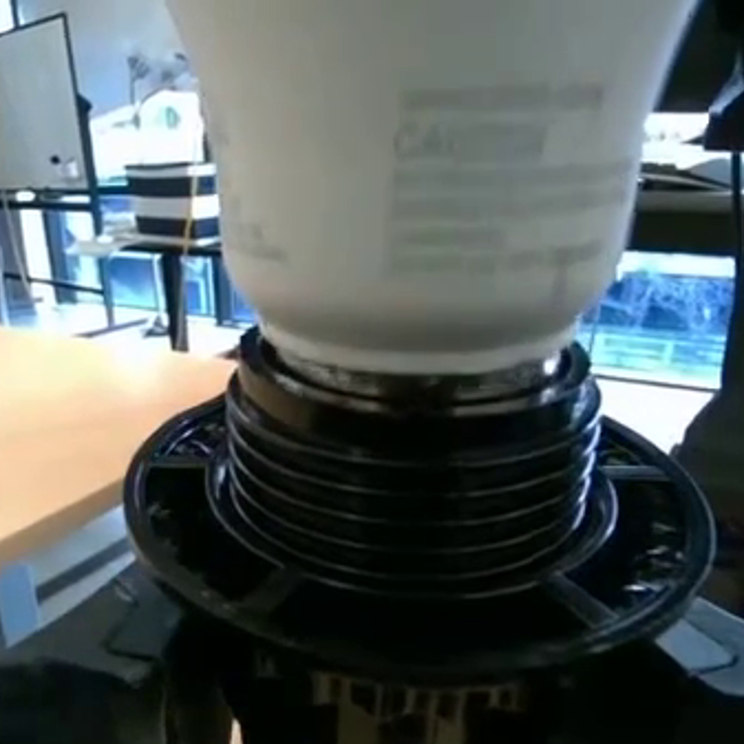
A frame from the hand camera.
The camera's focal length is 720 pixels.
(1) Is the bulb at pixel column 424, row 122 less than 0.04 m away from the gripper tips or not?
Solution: no
